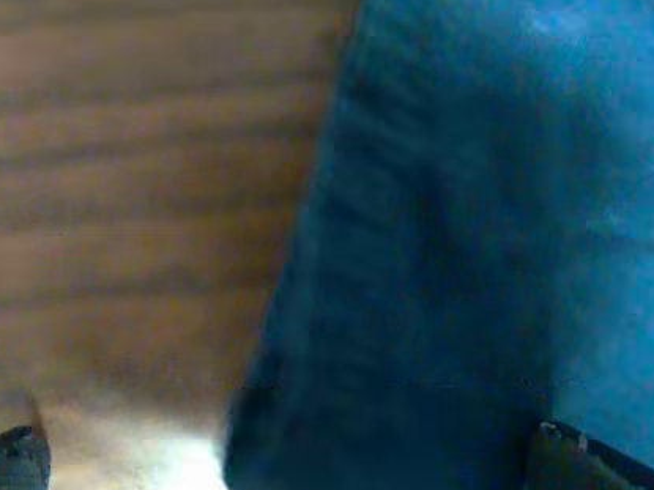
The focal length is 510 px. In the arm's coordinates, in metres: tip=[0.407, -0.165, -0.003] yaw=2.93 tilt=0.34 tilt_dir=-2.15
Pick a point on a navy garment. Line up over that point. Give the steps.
Navy garment: pixel (538, 270)
Spot straight below the gripper: (279, 436)
Offset right in the image ≈ 0.050 m
Offset up in the image ≈ 0.033 m
Image right, in the arm's axes = (cos(yaw), sin(yaw)) = (cos(2.93), sin(2.93)) = (-0.978, 0.210)
Image up, in the arm's axes = (-sin(yaw), cos(yaw)) = (-0.210, -0.978)
Move = offset right × image right + offset up × image up = 0.050 × (-0.978, 0.210) + 0.033 × (-0.210, -0.978) = (-0.056, -0.022) m
Goal = tip + move = (0.407, -0.165) + (-0.056, -0.022) = (0.351, -0.187) m
Length of the move = √((-0.056)² + (-0.022)²) = 0.060 m
Lined up already (within 0.02 m)? 0.060 ≥ 0.02, so no
